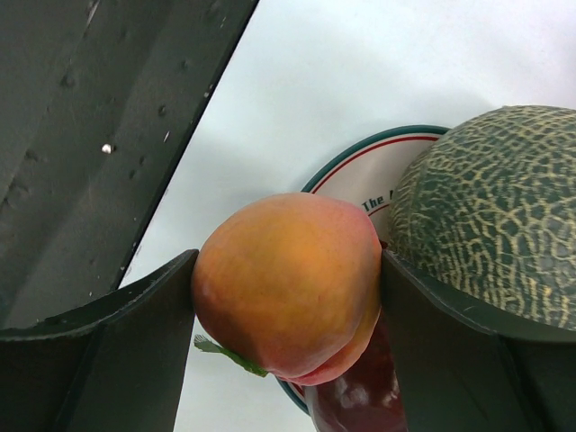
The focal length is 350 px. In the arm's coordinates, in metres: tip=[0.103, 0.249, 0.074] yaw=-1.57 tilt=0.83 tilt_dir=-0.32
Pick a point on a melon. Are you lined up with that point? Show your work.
Melon: pixel (495, 211)
Where the gripper would land, going straight down: (289, 257)
Gap right in the picture ≈ 0.068 m
Gap up in the picture ≈ 0.021 m
Picture right, in the arm's axes = (cos(yaw), sin(yaw)) = (cos(-1.57), sin(-1.57)) = (0.001, -1.000)
Picture up, in the arm's axes = (-sin(yaw), cos(yaw)) = (1.000, 0.001)
Move = gap right × picture right + gap up × picture up = 0.068 × (0.001, -1.000) + 0.021 × (1.000, 0.001) = (0.021, -0.068) m
New position = tip + move = (0.103, 0.249) + (0.021, -0.068) = (0.124, 0.181) m
Distance to move = √(0.021² + (-0.068)²) = 0.071 m
Lined up (within 0.02 m)? 0.071 ≥ 0.02, so no
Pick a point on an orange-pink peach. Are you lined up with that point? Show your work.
Orange-pink peach: pixel (286, 279)
Where the gripper would land, going straight down: (289, 257)
Gap right in the picture ≈ -0.017 m
Gap up in the picture ≈ 0.006 m, after correcting for the viewing angle (in raw pixels, the point is below the landing spot)
Picture right, in the arm's axes = (cos(yaw), sin(yaw)) = (cos(-1.57), sin(-1.57)) = (0.001, -1.000)
Picture up, in the arm's axes = (-sin(yaw), cos(yaw)) = (1.000, 0.001)
Move = gap right × picture right + gap up × picture up = -0.017 × (0.001, -1.000) + 0.006 × (1.000, 0.001) = (0.006, 0.017) m
New position = tip + move = (0.103, 0.249) + (0.006, 0.017) = (0.109, 0.266) m
Distance to move = √(0.006² + 0.017²) = 0.018 m
Lined up (within 0.02 m)? 0.018 < 0.02, so yes
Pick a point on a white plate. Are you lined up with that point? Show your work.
White plate: pixel (352, 169)
Where the gripper would land, going straight down: (289, 257)
Gap right in the picture ≈ 0.050 m
Gap up in the picture ≈ 0.038 m
Picture right, in the arm's axes = (cos(yaw), sin(yaw)) = (cos(-1.57), sin(-1.57)) = (0.001, -1.000)
Picture up, in the arm's axes = (-sin(yaw), cos(yaw)) = (1.000, 0.001)
Move = gap right × picture right + gap up × picture up = 0.050 × (0.001, -1.000) + 0.038 × (1.000, 0.001) = (0.038, -0.050) m
New position = tip + move = (0.103, 0.249) + (0.038, -0.050) = (0.141, 0.199) m
Distance to move = √(0.038² + (-0.050)²) = 0.063 m
Lined up (within 0.02 m)? 0.063 ≥ 0.02, so no
